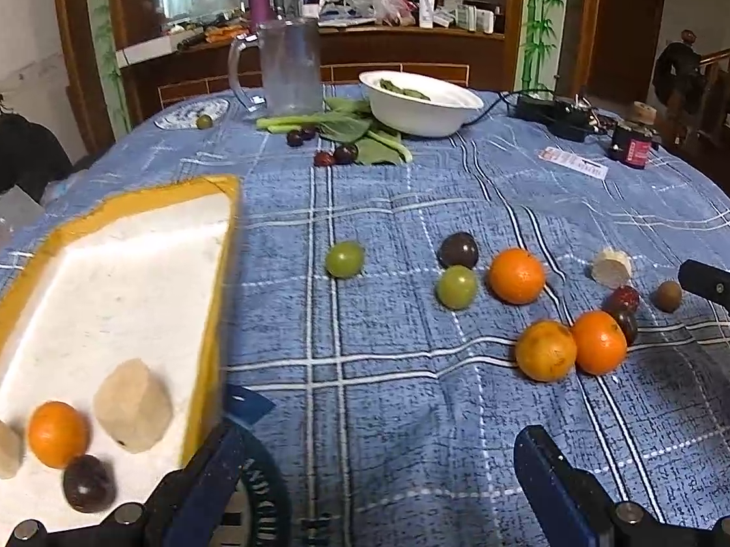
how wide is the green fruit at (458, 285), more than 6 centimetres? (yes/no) No
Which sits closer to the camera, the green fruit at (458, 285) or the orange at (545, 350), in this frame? The orange
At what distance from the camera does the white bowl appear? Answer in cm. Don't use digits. Thirty-nine centimetres
